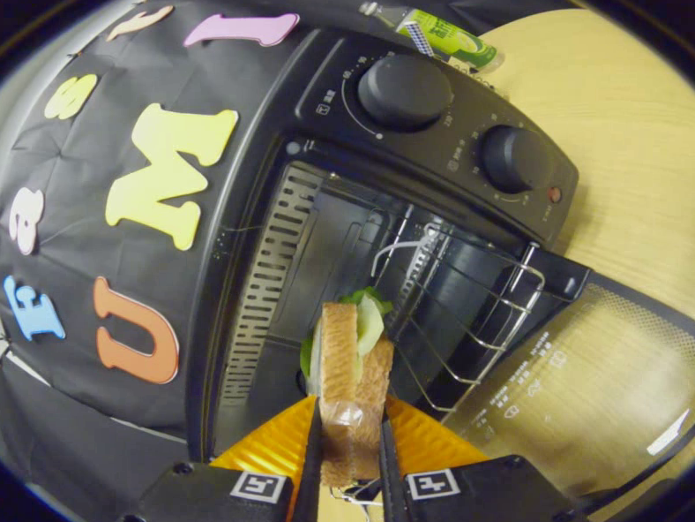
(1) What's the difference between how far the point at (x=172, y=228) is and how far the sandwich @ (x=353, y=385) is from the camera?
Solution: Around 0.390 m, I think.
(2) I need to know if the small red light @ (x=554, y=194) is closer than 0.075 m to the camera. Yes or no?
Solution: No.
(3) How far does the camera sit from the point at (x=527, y=419)?
Solution: Roughly 0.117 m.
